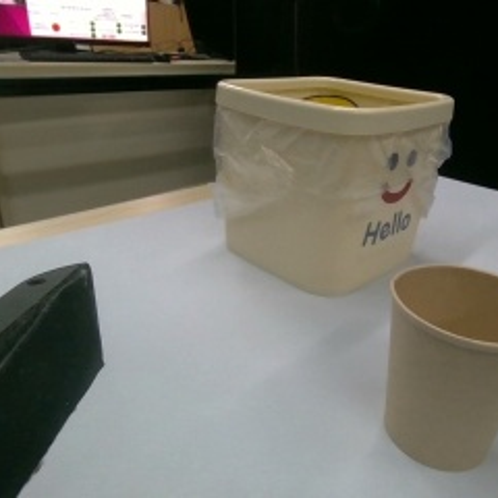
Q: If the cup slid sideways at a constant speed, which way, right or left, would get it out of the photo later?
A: left
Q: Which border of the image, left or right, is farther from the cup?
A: left
